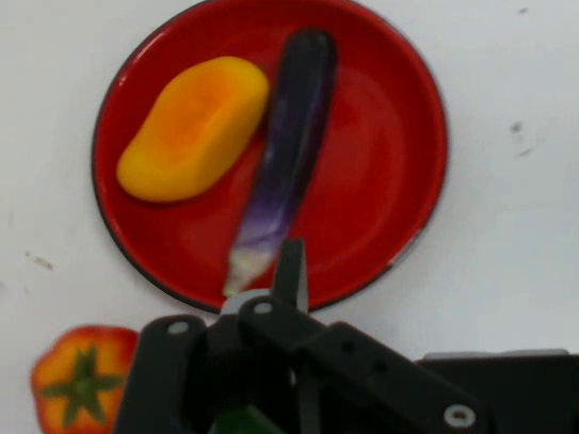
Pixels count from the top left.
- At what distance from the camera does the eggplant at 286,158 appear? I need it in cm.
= 42.1
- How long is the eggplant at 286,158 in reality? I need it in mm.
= 178
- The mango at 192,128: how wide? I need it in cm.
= 6.5
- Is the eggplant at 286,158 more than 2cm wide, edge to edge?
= Yes
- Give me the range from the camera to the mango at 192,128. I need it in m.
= 0.415
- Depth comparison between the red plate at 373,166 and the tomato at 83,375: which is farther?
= red plate
